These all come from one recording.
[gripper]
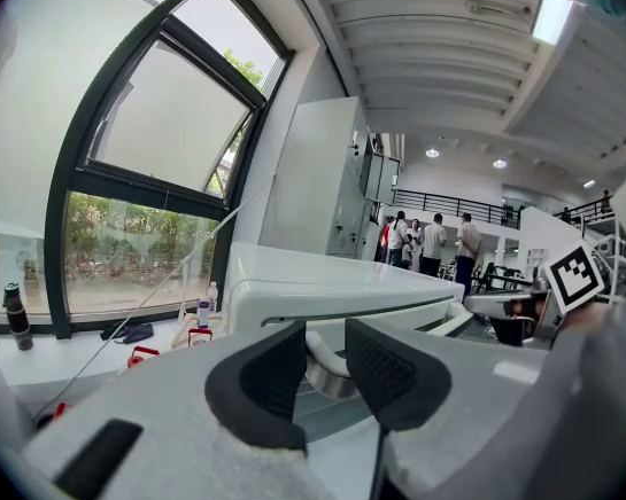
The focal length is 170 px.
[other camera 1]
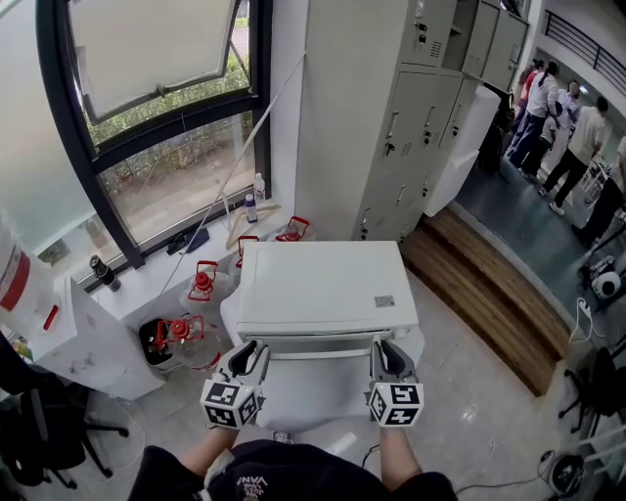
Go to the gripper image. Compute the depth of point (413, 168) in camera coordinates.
approx. 538.0 centimetres
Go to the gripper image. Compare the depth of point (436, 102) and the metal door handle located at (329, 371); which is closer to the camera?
the metal door handle located at (329, 371)
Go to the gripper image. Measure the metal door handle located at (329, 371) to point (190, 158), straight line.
approx. 121.4 centimetres
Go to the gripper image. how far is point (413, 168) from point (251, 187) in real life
approx. 651.4 centimetres
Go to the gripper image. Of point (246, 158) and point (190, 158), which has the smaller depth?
point (190, 158)
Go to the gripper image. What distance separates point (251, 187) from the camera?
approx. 102.9 centimetres
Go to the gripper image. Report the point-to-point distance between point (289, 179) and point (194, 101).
approx. 75.6 centimetres
